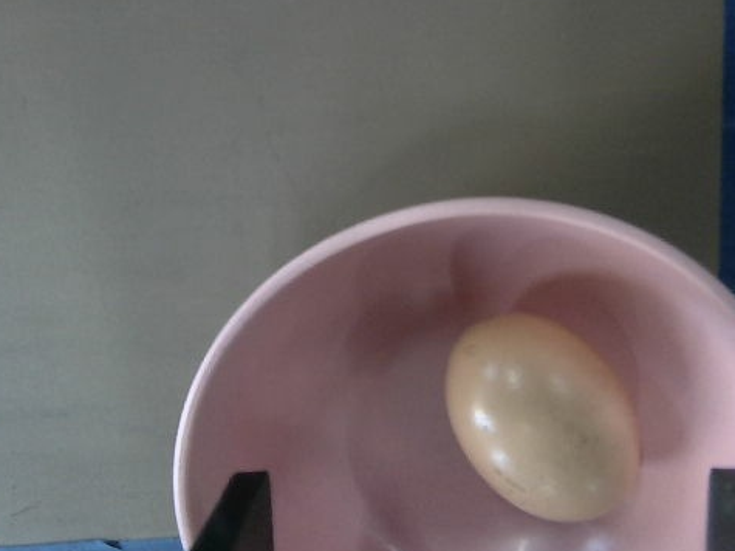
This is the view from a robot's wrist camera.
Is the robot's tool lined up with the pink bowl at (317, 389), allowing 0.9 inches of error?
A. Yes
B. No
B
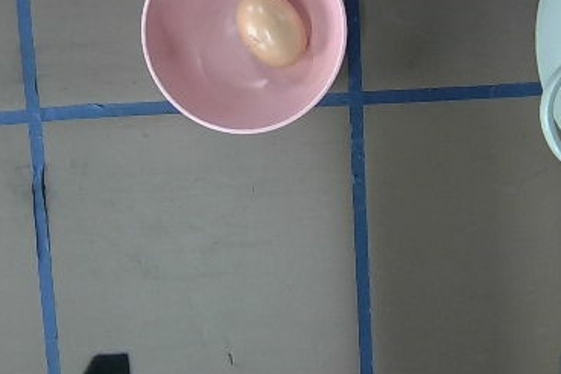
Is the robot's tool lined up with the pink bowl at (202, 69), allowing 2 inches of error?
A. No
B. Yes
A
